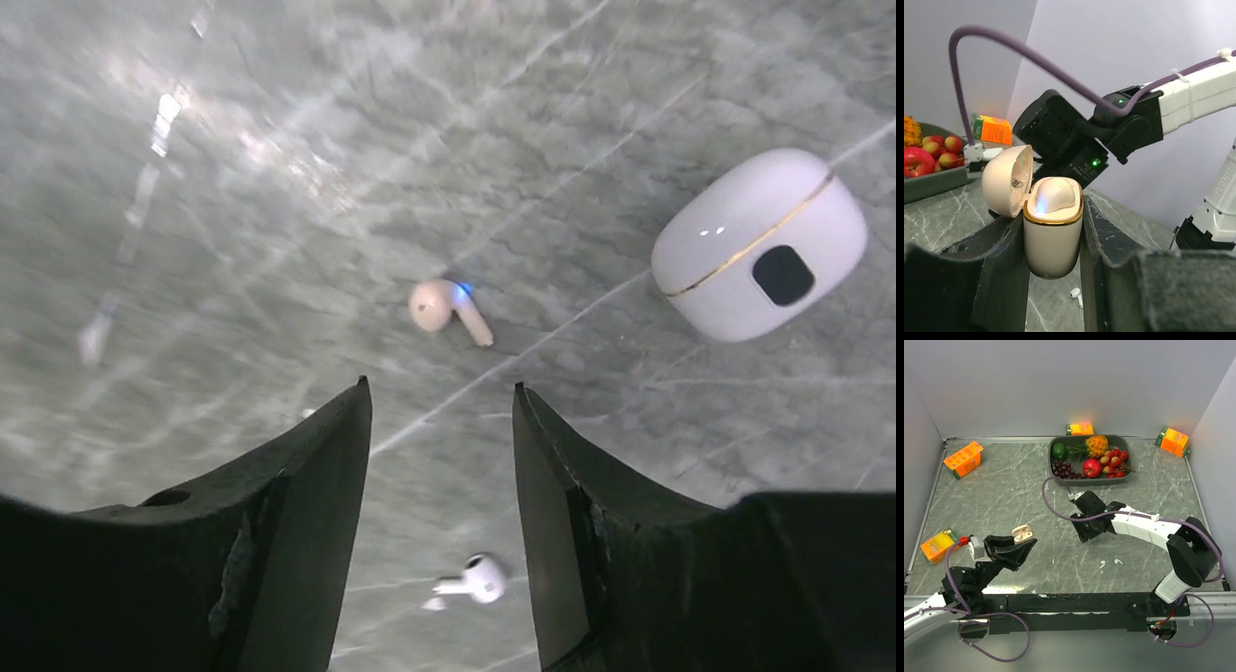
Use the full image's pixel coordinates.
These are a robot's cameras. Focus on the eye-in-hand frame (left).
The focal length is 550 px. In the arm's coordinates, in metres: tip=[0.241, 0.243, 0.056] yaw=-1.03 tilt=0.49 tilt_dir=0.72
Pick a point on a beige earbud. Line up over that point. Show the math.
Beige earbud: pixel (448, 307)
Spot straight below the gripper: (457, 336)
Offset right in the image ≈ -0.003 m
Offset up in the image ≈ 0.013 m
Image right, in the arm's axes = (cos(yaw), sin(yaw)) = (cos(-1.03), sin(-1.03)) = (0.515, -0.857)
Image up, in the arm's axes = (-sin(yaw), cos(yaw)) = (0.857, 0.515)
Move = offset right · image right + offset up · image up = -0.003 · (0.515, -0.857) + 0.013 · (0.857, 0.515) = (0.010, 0.009) m
Goal = tip + move = (0.241, 0.243) + (0.010, 0.009) = (0.251, 0.252) m
Distance to move = √(0.010² + 0.009²) = 0.013 m
Lined up to begin with (within 0.02 m)? 0.013 < 0.02, so yes
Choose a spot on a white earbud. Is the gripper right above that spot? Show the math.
White earbud: pixel (470, 580)
Spot straight below the gripper: (457, 336)
Offset right in the image ≈ 0.005 m
Offset up in the image ≈ -0.104 m
Image right, in the arm's axes = (cos(yaw), sin(yaw)) = (cos(-1.03), sin(-1.03)) = (0.515, -0.857)
Image up, in the arm's axes = (-sin(yaw), cos(yaw)) = (0.857, 0.515)
Move = offset right · image right + offset up · image up = 0.005 · (0.515, -0.857) + (-0.104) · (0.857, 0.515) = (-0.087, -0.058) m
Goal = tip + move = (0.241, 0.243) + (-0.087, -0.058) = (0.154, 0.185) m
Distance to move = √((-0.087)² + (-0.058)²) = 0.105 m
Lined up (within 0.02 m)? 0.105 ≥ 0.02, so no
